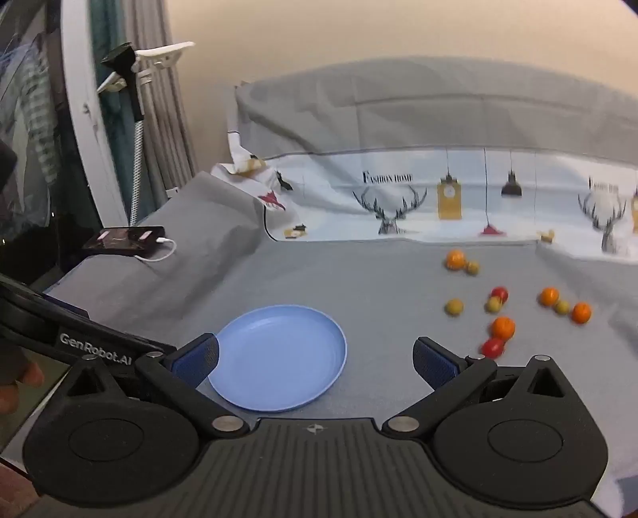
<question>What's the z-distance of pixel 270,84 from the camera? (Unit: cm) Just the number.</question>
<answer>72.5</answer>
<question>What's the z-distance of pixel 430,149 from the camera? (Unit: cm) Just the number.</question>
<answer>64.0</answer>
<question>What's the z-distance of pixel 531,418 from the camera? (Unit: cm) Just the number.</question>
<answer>4.9</answer>
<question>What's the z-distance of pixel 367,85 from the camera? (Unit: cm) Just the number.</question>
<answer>63.6</answer>
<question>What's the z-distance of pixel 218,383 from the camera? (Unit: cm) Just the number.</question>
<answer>36.5</answer>
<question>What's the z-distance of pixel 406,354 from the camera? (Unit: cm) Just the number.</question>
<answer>39.0</answer>
